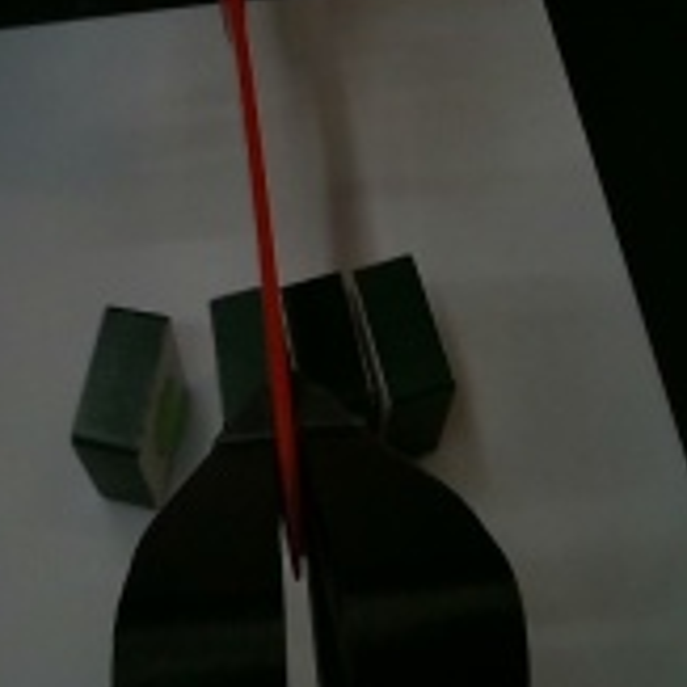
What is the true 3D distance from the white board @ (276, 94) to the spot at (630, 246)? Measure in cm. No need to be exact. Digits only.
14
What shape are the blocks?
Rectangular, box-like
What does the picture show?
A dim view of dark gripper fingers and a long thin red strip over several dark green blocks on a pale surface.
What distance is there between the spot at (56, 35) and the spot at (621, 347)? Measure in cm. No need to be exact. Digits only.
25
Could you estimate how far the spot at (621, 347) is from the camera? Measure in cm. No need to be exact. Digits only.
23
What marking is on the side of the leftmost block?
A green patch on a paler side
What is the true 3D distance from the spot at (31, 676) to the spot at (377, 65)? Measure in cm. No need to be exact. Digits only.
21
